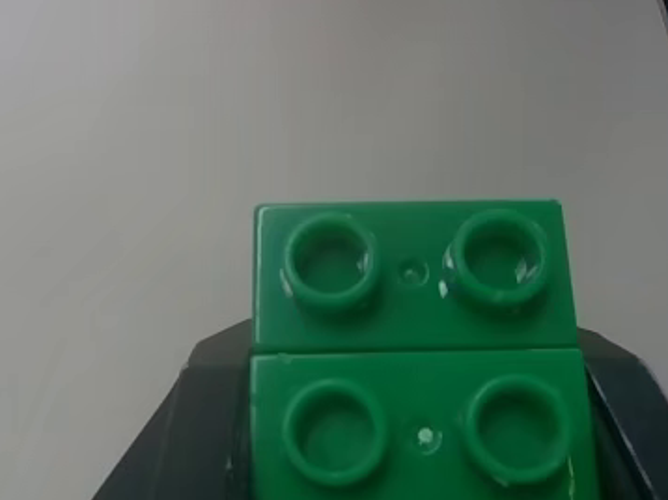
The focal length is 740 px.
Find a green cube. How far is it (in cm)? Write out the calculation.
Location: (368, 437)
Endpoints: (253, 439), (590, 434)
Apparent span = √((590 - 253)² + (439 - 434)²) = 337 px
Actual span ≈ 3.3 cm
Depth = focal length · actual span / apparent span = 740 · 3.3 / 337 = 7.2 cm
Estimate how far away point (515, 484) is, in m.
0.068
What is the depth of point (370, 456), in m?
0.070
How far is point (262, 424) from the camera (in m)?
0.074
